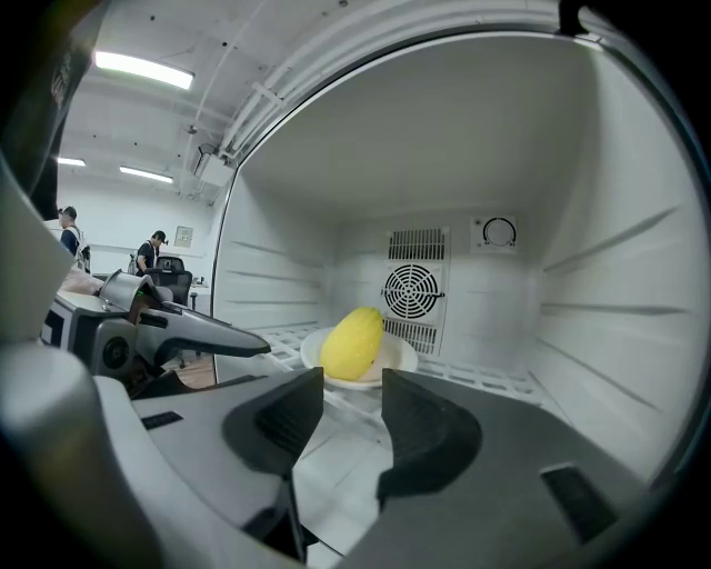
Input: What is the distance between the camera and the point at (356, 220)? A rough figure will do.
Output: 0.32 meters
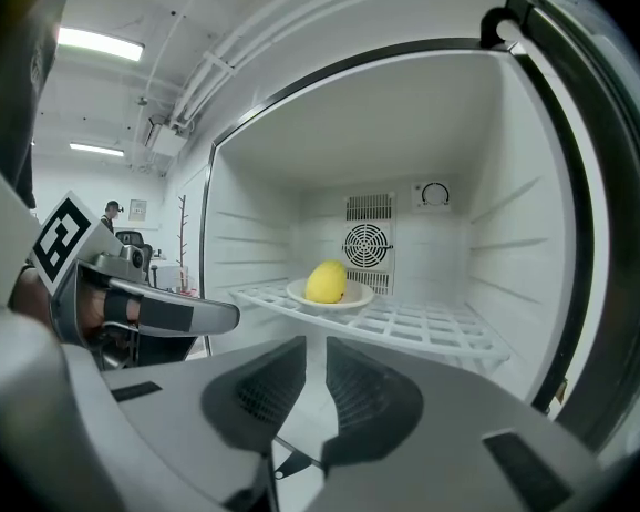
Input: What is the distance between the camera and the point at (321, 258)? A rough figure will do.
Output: 0.37 meters
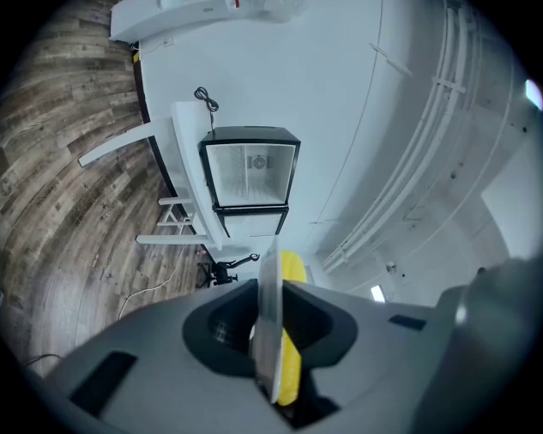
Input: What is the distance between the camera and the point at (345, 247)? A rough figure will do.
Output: 2.30 meters
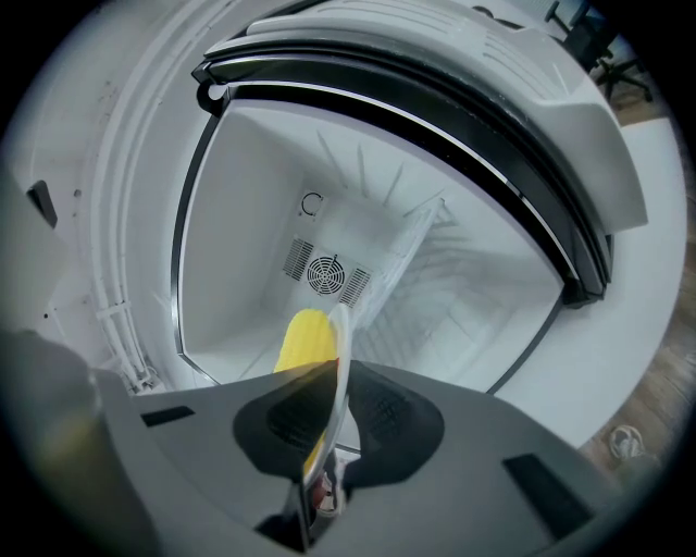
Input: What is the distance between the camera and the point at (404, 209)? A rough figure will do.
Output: 0.24 meters
